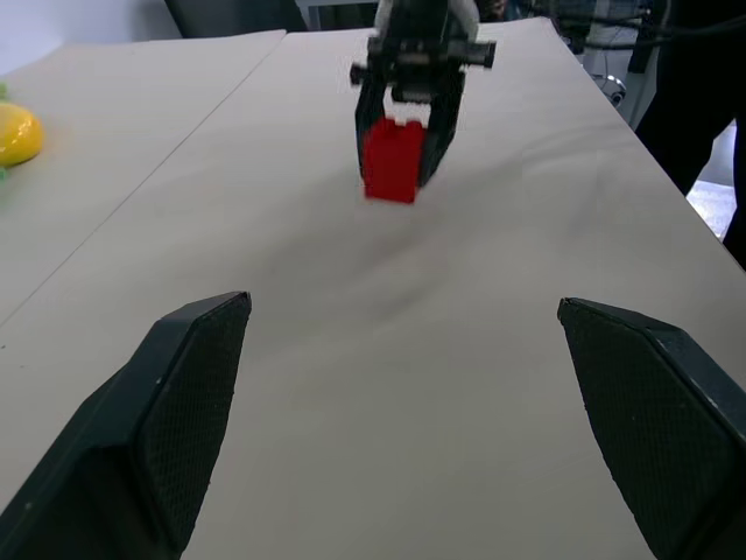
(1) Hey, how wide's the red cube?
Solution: Approximately 3.2 centimetres.
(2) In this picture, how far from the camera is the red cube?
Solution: Estimated at 26.1 centimetres.
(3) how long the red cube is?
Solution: Approximately 4.6 centimetres.
